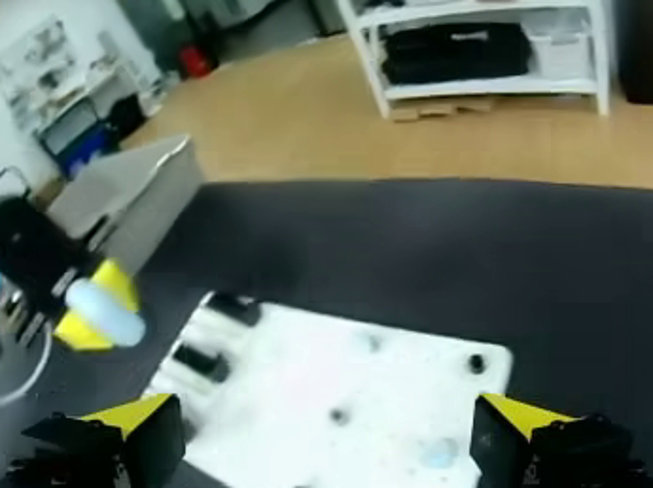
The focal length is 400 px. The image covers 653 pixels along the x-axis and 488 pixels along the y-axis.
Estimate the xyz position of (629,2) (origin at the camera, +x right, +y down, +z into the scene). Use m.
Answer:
(1.309, -1.091, 1.139)

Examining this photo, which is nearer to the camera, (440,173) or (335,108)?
(440,173)

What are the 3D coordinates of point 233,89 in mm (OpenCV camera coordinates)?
(-900, -1492, 3608)

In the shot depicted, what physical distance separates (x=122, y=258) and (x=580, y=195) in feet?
1.759

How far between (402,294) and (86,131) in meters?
4.767

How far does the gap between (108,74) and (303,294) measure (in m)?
5.451

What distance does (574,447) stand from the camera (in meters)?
0.065

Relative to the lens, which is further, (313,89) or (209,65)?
(209,65)

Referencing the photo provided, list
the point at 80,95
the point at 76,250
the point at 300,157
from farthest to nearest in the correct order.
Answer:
the point at 80,95, the point at 300,157, the point at 76,250

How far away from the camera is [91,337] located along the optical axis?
0.745ft

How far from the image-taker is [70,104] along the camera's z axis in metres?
3.879

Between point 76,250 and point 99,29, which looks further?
point 99,29

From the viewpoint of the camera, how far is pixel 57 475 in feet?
0.175

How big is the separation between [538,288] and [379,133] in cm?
186.1

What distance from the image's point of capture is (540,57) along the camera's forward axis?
59.13 inches

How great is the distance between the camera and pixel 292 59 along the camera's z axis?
360.1 cm

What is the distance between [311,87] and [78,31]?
3.820 m

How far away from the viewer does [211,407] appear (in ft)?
1.010

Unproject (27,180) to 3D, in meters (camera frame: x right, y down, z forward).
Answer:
(-3.664, -0.813, 3.870)

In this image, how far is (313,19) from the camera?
3730 millimetres

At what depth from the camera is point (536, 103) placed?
1718 mm

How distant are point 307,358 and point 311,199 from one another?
0.214 metres

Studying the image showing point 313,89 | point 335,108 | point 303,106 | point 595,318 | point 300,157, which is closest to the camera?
point 595,318
